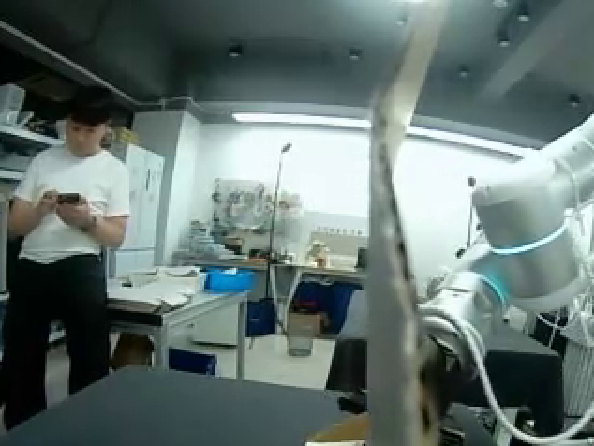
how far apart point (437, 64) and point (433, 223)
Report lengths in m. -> approximately 1.975m
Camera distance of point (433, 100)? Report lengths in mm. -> approximately 4385mm
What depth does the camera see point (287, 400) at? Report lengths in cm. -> approximately 62.1cm
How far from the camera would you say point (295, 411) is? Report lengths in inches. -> approximately 22.7in
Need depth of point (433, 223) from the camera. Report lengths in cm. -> approximately 459.2cm
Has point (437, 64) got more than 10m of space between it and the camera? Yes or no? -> no
